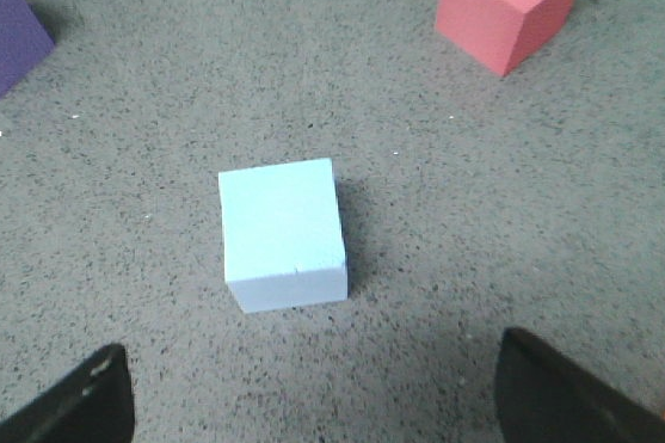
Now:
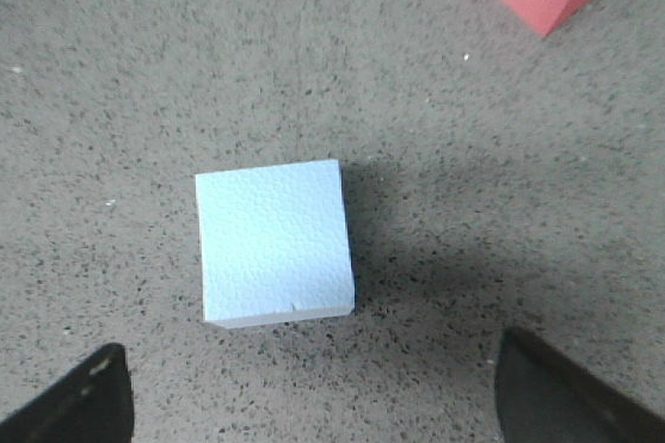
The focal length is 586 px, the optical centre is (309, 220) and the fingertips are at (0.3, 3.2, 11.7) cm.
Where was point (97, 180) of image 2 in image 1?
[138, 198]
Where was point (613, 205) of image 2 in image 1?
[567, 206]
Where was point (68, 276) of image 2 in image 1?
[112, 274]
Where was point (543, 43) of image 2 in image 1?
[502, 82]
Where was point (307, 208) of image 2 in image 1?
[307, 195]
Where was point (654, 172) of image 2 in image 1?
[601, 178]
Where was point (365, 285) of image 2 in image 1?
[361, 276]
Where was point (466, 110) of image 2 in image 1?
[440, 135]
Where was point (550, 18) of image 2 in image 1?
[504, 61]
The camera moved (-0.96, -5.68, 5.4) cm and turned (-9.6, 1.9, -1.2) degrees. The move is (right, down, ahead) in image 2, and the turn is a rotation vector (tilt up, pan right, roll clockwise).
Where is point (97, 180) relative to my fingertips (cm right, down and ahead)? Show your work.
Match in image 1: (138, 198)
Lens distortion: small
With the camera's turn undone = (138, 198) rotated by (9.6, -1.9, 1.2) degrees = (114, 93)
Disparity in y = 93 − 180 = -87 px
Pixels from centre = 93 − 220 = -127 px
Depth = (focal length × move down − pixels from centre × move ahead) / disparity = (586 × (-5.68) − (-127) × 5.4) / (-87) = (-3328.48 − (-685.8)) / (-87) = -2642.68 / (-87) = 30.4 cm
Right of the camera = (x − centre x) × depth / focal length = (97 − 309) × 30.4 / 586 = -11.0 cm
Down from the camera = (y − centre y) × depth / focal length = (180 − 220) × 30.4 / 586 = -2.1 cm
Offset = (right, down, depth) − fingertips = (-11.0, -2.1, 30.4) − (0.3, 3.2, 11.7) = (-11.3, -5.3, 18.7) cm
Is that point where the fingertips would close? no
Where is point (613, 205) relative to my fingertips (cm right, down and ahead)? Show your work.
Match in image 1: (567, 206)
Lens distortion: small
With the camera's turn undone = (567, 206) rotated by (9.6, -1.9, 1.2) degrees = (550, 113)
Disparity in y = 113 − 205 = -92 px
Pixels from centre = 113 − 220 = -107 px
Depth = (focal length × move down − pixels from centre × move ahead) / disparity = (586 × (-5.68) − (-107) × 5.4) / (-92) = (-3328.48 − (-577.8)) / (-92) = -2750.68 / (-92) = 29.9 cm
Right of the camera ≈ 15.3 cm
Down from the camera ≈ -0.7 cm
Offset = (right, down, depth) − fingertips = (15.3, -0.7, 29.9) − (0.3, 3.2, 11.7) = (15.0, -3.9, 18.2) cm
Is that point where the fingertips would close? no
